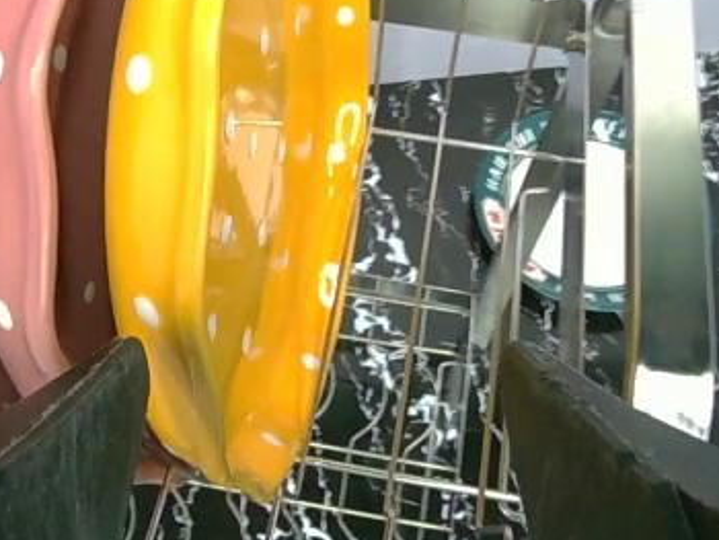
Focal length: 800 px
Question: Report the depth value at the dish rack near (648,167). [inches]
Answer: Depth: 8.7 inches.

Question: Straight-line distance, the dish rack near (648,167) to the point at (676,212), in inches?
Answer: It's about 0.6 inches.

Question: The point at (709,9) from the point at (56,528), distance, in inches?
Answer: It's about 31.0 inches.

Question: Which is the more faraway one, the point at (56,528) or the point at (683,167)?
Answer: It would be the point at (683,167).

